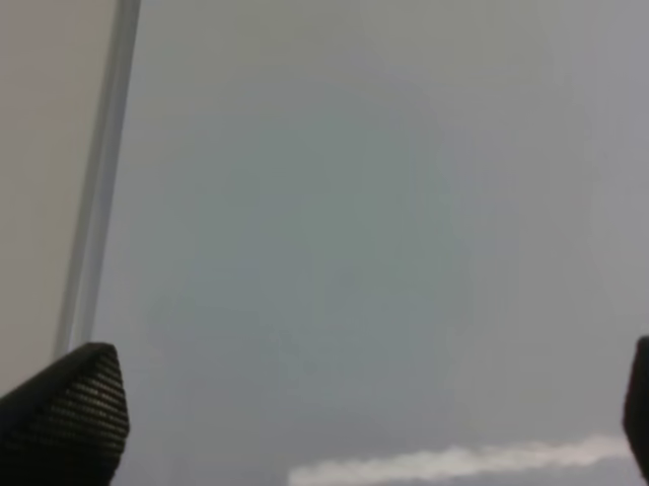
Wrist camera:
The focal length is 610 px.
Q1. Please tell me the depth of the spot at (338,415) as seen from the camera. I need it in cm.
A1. 37.3cm

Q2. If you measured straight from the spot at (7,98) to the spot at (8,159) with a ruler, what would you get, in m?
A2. 0.052m

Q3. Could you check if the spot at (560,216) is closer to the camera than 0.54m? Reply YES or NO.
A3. YES

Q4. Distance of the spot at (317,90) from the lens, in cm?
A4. 47.8cm

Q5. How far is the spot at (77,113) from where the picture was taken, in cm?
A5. 48.0cm

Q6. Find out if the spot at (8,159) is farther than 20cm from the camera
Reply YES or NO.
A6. YES

